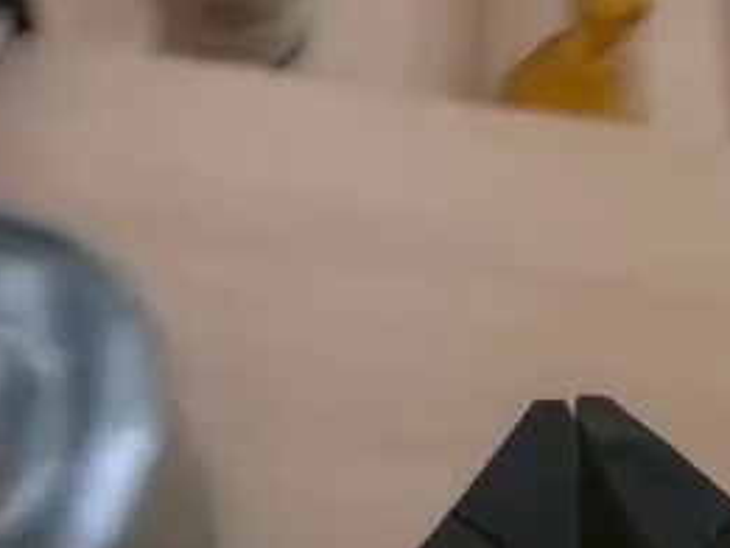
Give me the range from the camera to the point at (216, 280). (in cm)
About 25.9cm

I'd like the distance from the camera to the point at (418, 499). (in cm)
About 23.5cm

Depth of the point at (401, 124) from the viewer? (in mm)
About 286mm

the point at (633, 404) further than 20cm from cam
Yes

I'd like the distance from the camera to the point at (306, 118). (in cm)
About 28.4cm

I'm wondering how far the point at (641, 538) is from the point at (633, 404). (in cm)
About 18.7cm

